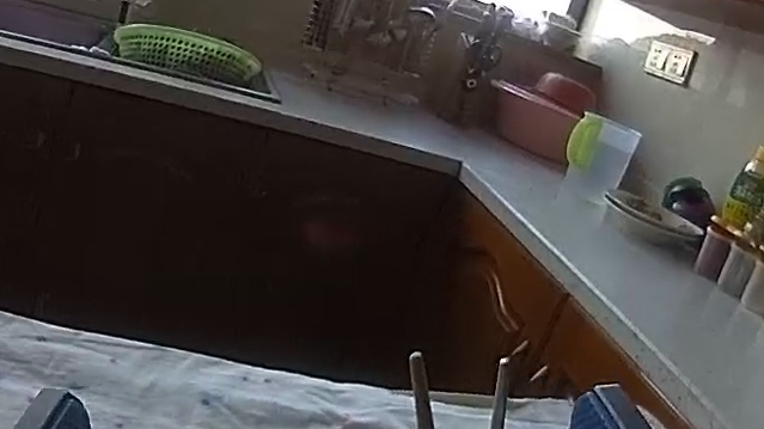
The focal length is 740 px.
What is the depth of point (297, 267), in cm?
136.4
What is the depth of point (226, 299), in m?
1.364
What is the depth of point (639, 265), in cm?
104.9
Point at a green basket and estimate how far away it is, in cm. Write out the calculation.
Pixel: (163, 48)
Opposite edges: (112, 37), (260, 67)
Span in pixels = sqrt((260 - 112)^2 + (67 - 37)^2) = 151 px
Real span ≈ 28.8 cm
Distance = focal length * real span / span in pixels = 740 * 28.8 / 151 = 141.1 cm
